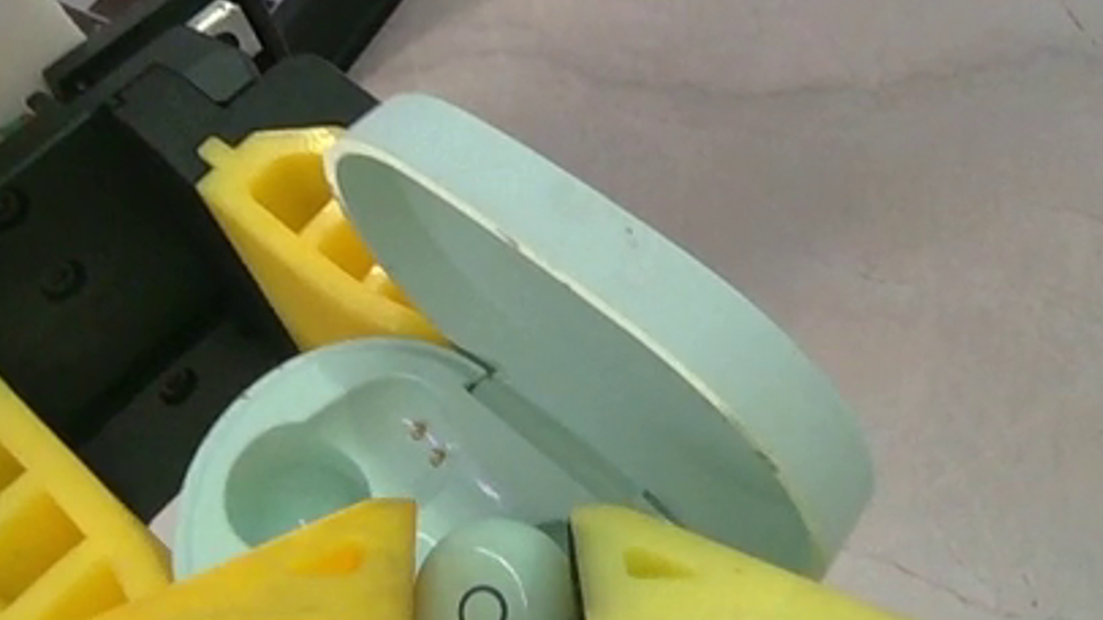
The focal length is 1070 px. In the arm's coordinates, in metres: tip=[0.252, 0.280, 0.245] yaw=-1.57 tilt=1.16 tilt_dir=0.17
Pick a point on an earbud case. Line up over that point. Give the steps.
Earbud case: pixel (482, 420)
Going straight down, the gripper lands at: (496, 561)
Offset right in the picture ≈ -0.005 m
Offset up in the picture ≈ 0.018 m
Picture right, in the arm's axes = (cos(yaw), sin(yaw)) = (cos(-1.57), sin(-1.57)) = (0.001, -1.000)
Picture up, in the arm's axes = (-sin(yaw), cos(yaw)) = (1.000, 0.001)
Move = offset right × picture right + offset up × picture up = -0.005 × (0.001, -1.000) + 0.018 × (1.000, 0.001) = (0.018, 0.005) m
Target = tip + move = (0.252, 0.280) + (0.018, 0.005) = (0.270, 0.285) m
Distance to move = √(0.018² + 0.005²) = 0.019 m
Lined up before moving (within 0.02 m)? 0.019 < 0.02, so yes
